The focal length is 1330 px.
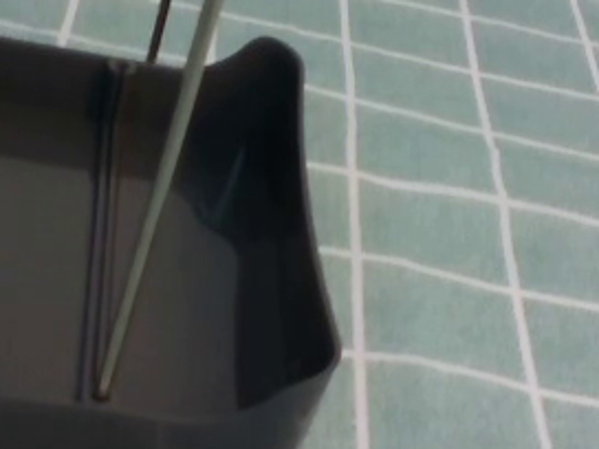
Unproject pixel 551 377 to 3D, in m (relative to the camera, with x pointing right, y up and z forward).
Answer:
(0.092, -0.056, 0.495)

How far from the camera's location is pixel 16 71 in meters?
0.498

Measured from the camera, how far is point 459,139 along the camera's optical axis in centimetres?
58.8

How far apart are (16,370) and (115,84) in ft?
0.426

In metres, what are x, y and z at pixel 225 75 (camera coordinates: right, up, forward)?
(-0.028, 0.056, 0.505)

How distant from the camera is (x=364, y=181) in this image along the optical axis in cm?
54.9

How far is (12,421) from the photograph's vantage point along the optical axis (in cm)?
38.6

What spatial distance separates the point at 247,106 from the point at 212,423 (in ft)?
0.507

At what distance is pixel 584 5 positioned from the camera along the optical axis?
70.7 cm

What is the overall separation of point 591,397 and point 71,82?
0.227 m

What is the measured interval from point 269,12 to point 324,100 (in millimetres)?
63

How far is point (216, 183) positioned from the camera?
1.673 feet

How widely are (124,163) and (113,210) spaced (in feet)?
0.095

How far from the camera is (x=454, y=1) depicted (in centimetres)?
67.3

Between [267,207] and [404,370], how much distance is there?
0.077 metres

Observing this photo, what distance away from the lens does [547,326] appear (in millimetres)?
516

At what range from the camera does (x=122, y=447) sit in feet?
1.306

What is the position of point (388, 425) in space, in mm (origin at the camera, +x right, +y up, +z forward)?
(30, -69, 455)
